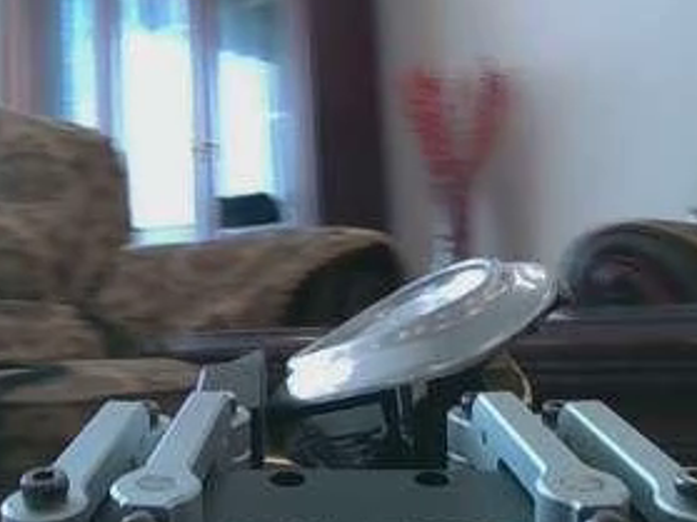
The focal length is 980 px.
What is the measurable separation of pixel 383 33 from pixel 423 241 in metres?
0.737

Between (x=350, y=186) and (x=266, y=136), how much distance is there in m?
0.324

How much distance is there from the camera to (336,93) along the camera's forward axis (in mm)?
3128

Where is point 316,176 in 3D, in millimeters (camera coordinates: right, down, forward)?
(-103, -267, 3020)

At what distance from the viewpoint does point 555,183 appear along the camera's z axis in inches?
116.47

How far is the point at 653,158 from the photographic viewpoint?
2.785 metres

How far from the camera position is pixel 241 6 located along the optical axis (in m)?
3.231

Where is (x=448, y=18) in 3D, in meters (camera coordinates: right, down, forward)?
(0.327, -0.801, 3.185)

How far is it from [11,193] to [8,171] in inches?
1.87

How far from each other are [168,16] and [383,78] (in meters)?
0.812

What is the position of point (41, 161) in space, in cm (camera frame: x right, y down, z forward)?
(-61.7, -20.1, 192.1)

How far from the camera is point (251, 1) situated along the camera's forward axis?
319.7 centimetres

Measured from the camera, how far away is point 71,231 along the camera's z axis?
1885 millimetres

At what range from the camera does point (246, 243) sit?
5.909 ft

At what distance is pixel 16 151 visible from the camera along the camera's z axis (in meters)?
1.881

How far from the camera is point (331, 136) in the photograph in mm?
3088

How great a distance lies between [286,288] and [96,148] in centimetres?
70.3
